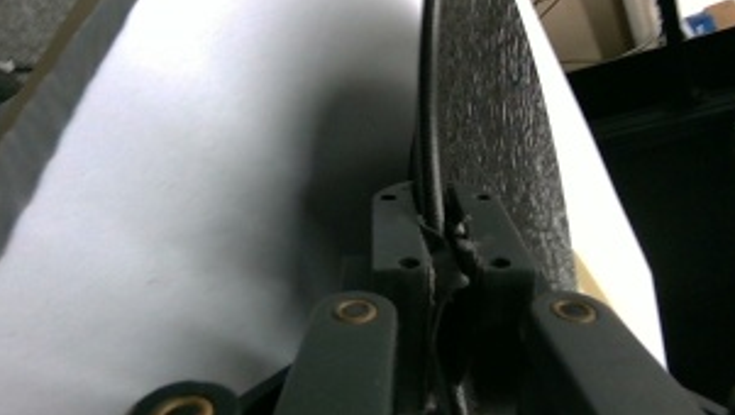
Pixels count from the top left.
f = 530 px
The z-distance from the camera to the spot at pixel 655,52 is 124 centimeters.
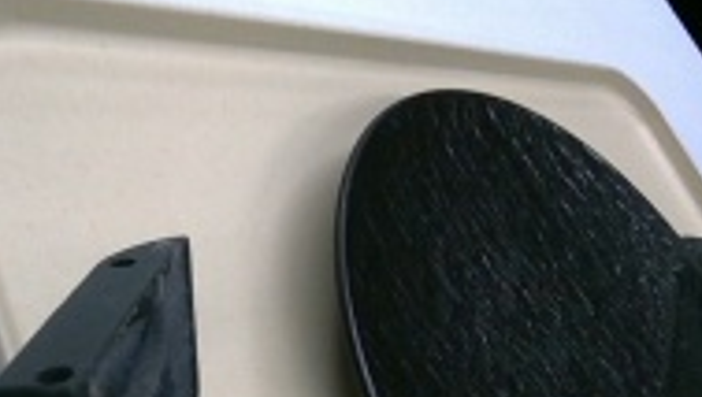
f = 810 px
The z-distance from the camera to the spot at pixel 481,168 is 28 centimeters.
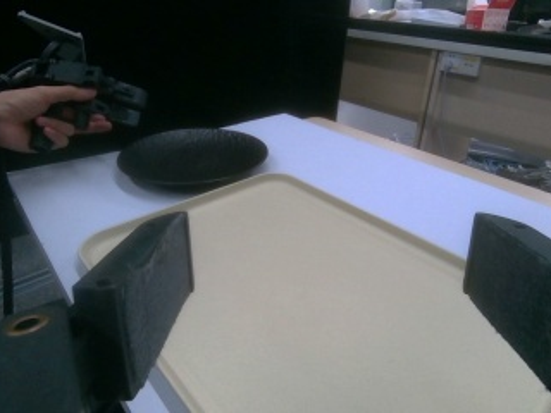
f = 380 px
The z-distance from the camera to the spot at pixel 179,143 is 60 centimeters.
